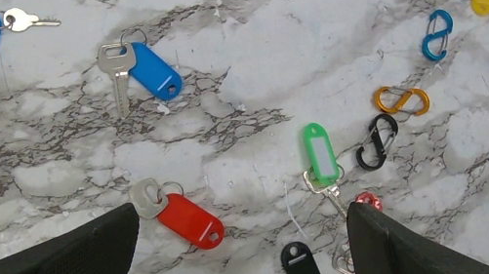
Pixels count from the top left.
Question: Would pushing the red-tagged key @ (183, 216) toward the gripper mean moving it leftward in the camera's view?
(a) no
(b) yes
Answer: (a) no

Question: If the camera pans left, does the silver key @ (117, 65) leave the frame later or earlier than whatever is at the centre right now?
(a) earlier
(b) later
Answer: (b) later

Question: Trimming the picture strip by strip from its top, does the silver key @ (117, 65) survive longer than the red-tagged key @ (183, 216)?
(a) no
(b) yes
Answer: (a) no

